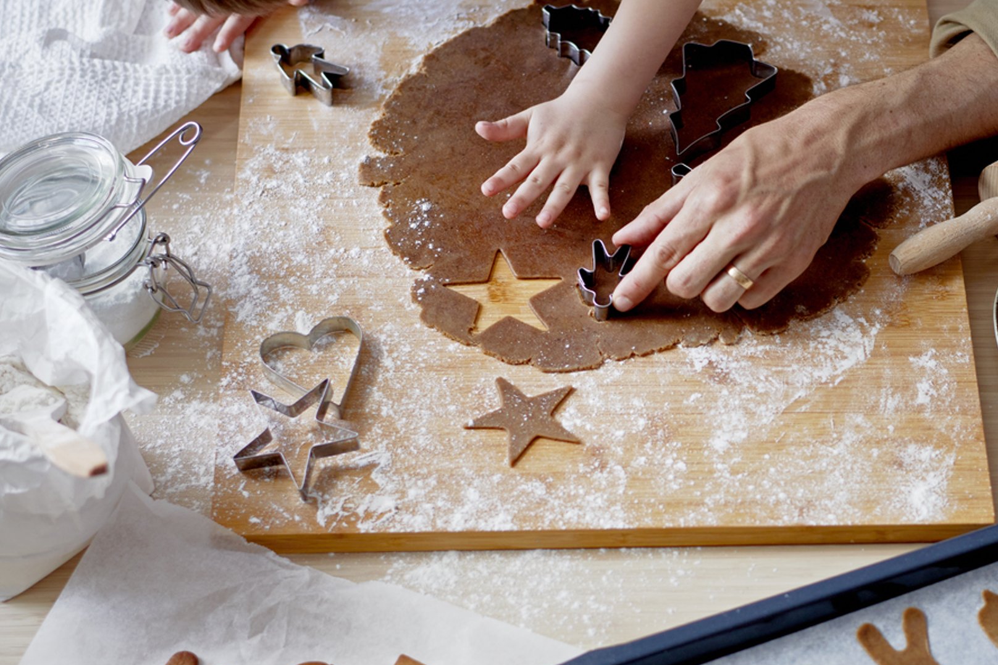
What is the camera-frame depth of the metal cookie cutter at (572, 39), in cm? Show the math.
Edges: (541, 9), (597, 43)
True size parallel to the image plane ≈ 7.2 cm
Size in pixels = sqrt((597 - 541)^2 + (43 - 9)^2) = 66 px
Focal length ≈ 1050 px
Depth = focal length * true size / size in pixels = 1050 * 7.2 / 66 = 114.5 cm
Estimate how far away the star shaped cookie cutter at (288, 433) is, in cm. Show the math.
Edges: (240, 449), (356, 449)
True size parallel to the image plane ≈ 10.0 cm
Size in pixels = 356 - 240 = 116 px
Depth = focal length * true size / size in pixels = 1050 * 10.0 / 116 = 90.5 cm
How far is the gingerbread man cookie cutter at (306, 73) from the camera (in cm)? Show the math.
Edges: (270, 51), (347, 72)
True size parallel to the image plane ≈ 8.6 cm
Size in pixels = sqrt((347 - 270)^2 + (72 - 51)^2) = 80 px
Depth = focal length * true size / size in pixels = 1050 * 8.6 / 80 = 112.9 cm
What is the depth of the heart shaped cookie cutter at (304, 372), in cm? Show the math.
Edges: (259, 350), (360, 350)
True size parallel to the image plane ≈ 9.4 cm
Size in pixels = 360 - 259 = 101 px
Depth = focal length * true size / size in pixels = 1050 * 9.4 / 101 = 97.7 cm
